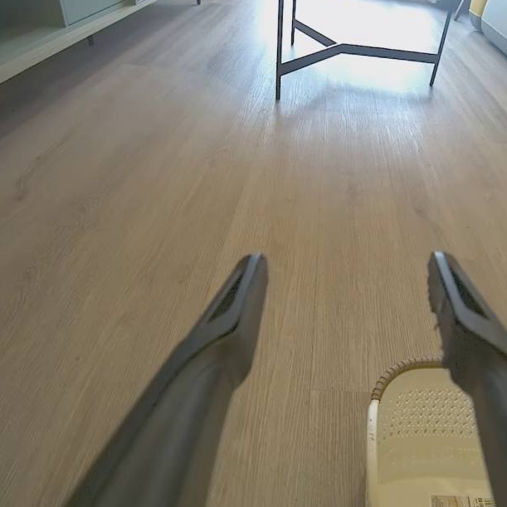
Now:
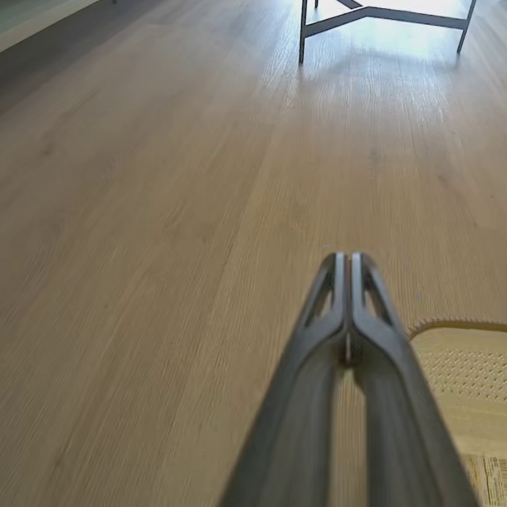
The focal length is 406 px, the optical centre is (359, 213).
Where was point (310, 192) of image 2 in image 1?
[288, 230]
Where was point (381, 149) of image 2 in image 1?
[358, 183]
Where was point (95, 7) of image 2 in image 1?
[71, 49]
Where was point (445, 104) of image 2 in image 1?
[420, 137]
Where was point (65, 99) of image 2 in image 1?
[39, 143]
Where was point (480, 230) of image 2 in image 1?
[457, 261]
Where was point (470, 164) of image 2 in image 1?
[446, 195]
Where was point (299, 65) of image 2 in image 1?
[275, 102]
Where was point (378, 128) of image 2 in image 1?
[355, 162]
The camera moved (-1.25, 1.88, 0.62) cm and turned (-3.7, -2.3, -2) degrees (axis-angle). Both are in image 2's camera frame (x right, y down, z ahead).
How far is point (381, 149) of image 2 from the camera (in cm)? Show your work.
In image 1: (358, 183)
Lens distortion: small
Without the rotation = (358, 183) rotated by (3.7, 2.3, 2) degrees = (376, 157)
Shift in y = 157 - 149 = 8 px, too small to triangulate
Depth by eye ≈ 102.1 cm
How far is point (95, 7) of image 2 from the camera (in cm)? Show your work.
In image 1: (71, 49)
Lens distortion: too large to triangulate
Depth by eye ≈ 148.9 cm
